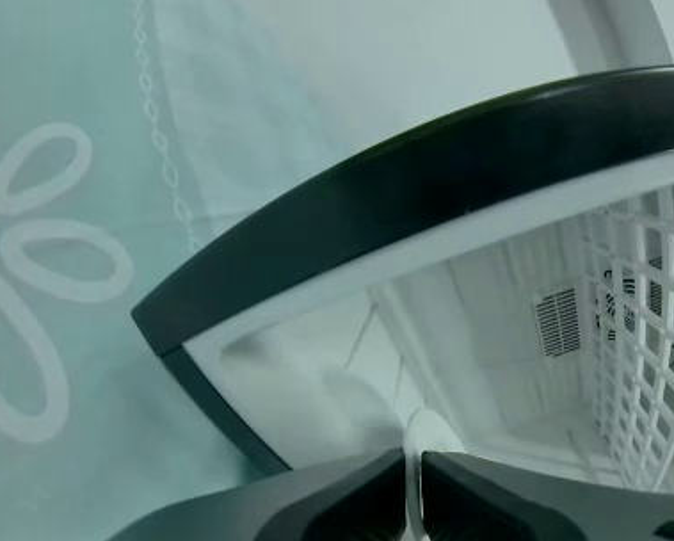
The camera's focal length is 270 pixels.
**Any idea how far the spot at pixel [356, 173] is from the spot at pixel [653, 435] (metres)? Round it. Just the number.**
0.27

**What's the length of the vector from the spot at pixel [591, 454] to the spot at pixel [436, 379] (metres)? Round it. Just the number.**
0.23

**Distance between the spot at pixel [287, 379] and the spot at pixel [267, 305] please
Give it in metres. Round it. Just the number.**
0.06

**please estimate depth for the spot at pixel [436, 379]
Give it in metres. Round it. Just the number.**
0.28

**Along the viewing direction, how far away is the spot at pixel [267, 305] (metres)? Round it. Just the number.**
0.07

